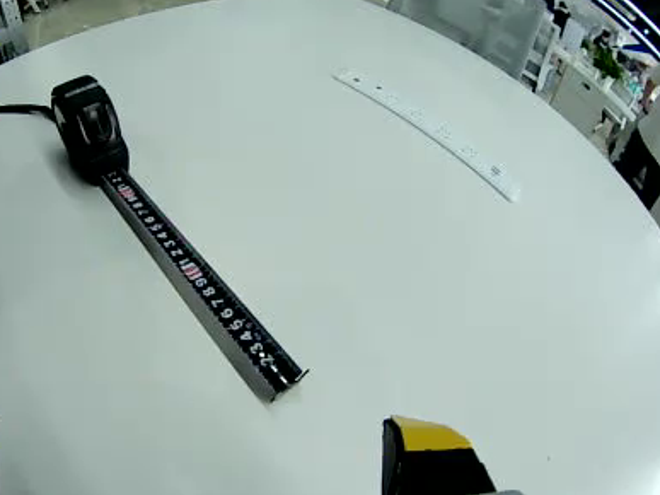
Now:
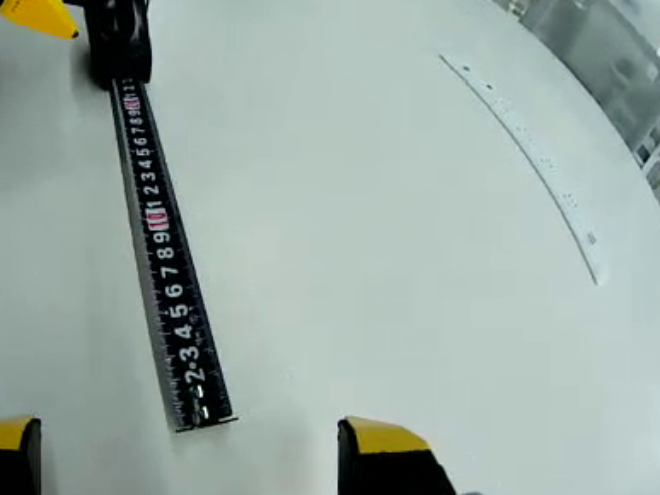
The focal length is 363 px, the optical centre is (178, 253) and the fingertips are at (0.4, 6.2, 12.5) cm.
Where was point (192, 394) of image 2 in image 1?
[271, 372]
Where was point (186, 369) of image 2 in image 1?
[259, 358]
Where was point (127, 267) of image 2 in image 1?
[179, 312]
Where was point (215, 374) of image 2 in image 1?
[280, 353]
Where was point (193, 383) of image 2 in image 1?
[267, 365]
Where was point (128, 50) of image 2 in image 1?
[108, 148]
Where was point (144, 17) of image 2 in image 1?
[115, 118]
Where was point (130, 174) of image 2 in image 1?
[157, 246]
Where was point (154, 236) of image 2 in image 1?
[196, 283]
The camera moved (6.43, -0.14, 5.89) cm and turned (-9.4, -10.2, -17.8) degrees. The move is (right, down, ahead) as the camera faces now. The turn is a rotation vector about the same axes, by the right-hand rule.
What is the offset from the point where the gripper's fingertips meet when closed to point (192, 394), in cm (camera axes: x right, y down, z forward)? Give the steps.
In image 1: (271, 372)
Lens distortion: small
Corrected for the turn = (271, 372) rotated by (9.4, 10.2, 17.8) degrees = (304, 347)
Parallax in x = 304 − 192 = 112 px
Pixels from centre = 304 − 178 = 126 px
Depth = (focal length × move right − pixels from centre × move ahead) ÷ parallax = (363 × 6.43 − 126 × 5.89) ÷ 112 = (2334.09 − 742.14) ÷ 112 = 1591.95 ÷ 112 = 14.2 cm
Right of the camera ≈ 0.6 cm
Down from the camera ≈ 5.8 cm
Offset = (right, down, depth) − fingertips = (0.6, 5.8, 14.2) − (0.4, 6.2, 12.5) = (0.2, -0.4, 1.7) cm
Would the fingertips close on that exact spot? no
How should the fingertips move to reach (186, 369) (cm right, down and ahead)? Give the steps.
In image 1: (259, 358)
Lens distortion: small
Corrected for the turn = (259, 358) rotated by (9.4, 10.2, 17.8) degrees = (297, 330)
Parallax in x = 297 − 186 = 111 px
Pixels from centre = 297 − 178 = 119 px
Depth = (focal length × move right − pixels from centre × move ahead) ÷ parallax = (363 × 6.43 − 119 × 5.89) ÷ 111 = (2334.09 − 700.91) ÷ 111 = 1633.18 ÷ 111 = 14.7 cm
Right of the camera ≈ 0.3 cm
Down from the camera ≈ 4.9 cm
Offset = (right, down, depth) − fingertips = (0.3, 4.9, 14.7) − (0.4, 6.2, 12.5) = (-0.1, -1.3, 2.2) cm
Would the fingertips close on that exact spot? no
